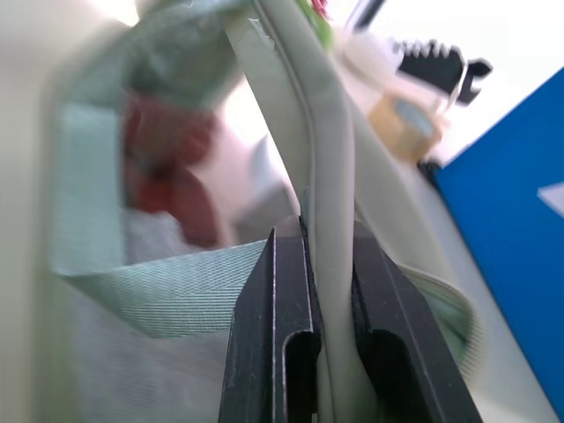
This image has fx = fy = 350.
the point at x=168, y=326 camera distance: 10.1 cm.
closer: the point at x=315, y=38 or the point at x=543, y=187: The point at x=315, y=38.
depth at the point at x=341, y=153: 8.4 cm.
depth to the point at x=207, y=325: 9.6 cm.
